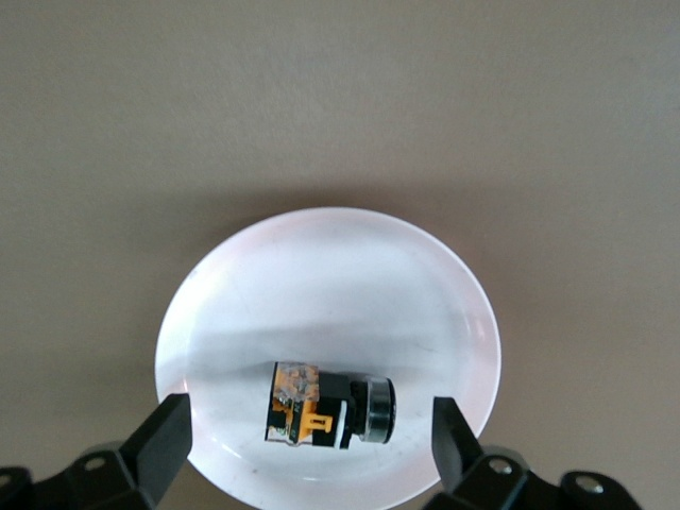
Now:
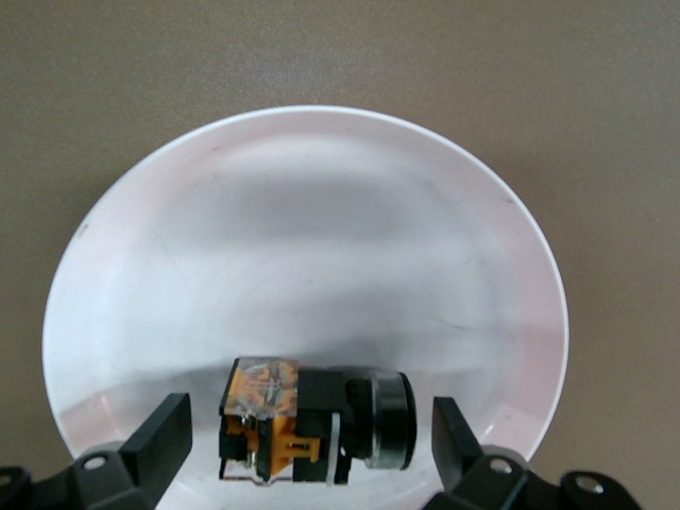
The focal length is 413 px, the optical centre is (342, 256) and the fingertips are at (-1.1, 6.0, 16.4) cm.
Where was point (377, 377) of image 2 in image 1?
[371, 381]
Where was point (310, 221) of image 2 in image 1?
[333, 274]
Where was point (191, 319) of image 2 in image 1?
[247, 333]
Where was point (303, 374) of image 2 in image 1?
[321, 375]
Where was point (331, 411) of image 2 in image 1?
[341, 399]
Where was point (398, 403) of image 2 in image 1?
[385, 398]
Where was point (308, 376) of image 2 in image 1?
[325, 377]
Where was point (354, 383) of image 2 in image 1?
[355, 383]
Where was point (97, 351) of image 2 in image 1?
[184, 351]
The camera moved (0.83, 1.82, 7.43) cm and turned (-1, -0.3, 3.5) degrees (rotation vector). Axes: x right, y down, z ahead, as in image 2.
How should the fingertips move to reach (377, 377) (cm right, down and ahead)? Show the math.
Match in image 1: (371, 381)
Lens distortion: small
With the camera's turn undone = (371, 381) rotated by (1, 0.3, -3.5) degrees = (380, 371)
Disparity in y = 371 - 377 = -6 px, too small to triangulate
Depth ~ 15.6 cm
Right of the camera = (x - centre x) * depth / focal length = (377 - 342) * 15.6 / 413 = 1.3 cm
Down from the camera = (y - centre y) * depth / focal length = (377 - 256) * 15.6 / 413 = 4.6 cm
Offset = (right, down, depth) - fingertips = (1.3, 4.6, 15.6) - (-1.1, 6.0, 16.4) = (2.4, -1.4, -0.8) cm
Between the fingers? maybe
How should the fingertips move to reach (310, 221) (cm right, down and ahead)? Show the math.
Match in image 1: (333, 274)
Lens distortion: small
With the camera's turn undone = (333, 274) rotated by (1, 0.3, -3.5) degrees = (336, 267)
Disparity in y = 267 - 221 = 46 px
Pixels from centre = 267 - 256 = 11 px
Depth = (focal length * move down - pixels from centre * move ahead) / disparity = (413 * 1.82 - 11 * 7.43) / 46 = (751.66 - 81.73) / 46 = 669.93 / 46 = 14.6 cm
Right of the camera = (x - centre x) * depth / focal length = (310 - 342) * 14.6 / 413 = -1.1 cm
Down from the camera = (y - centre y) * depth / focal length = (221 - 256) * 14.6 / 413 = -1.2 cm
Offset = (right, down, depth) - fingertips = (-1.1, -1.2, 14.6) - (-1.1, 6.0, 16.4) = (0.0, -7.2, -1.8) cm
Between the fingers? no
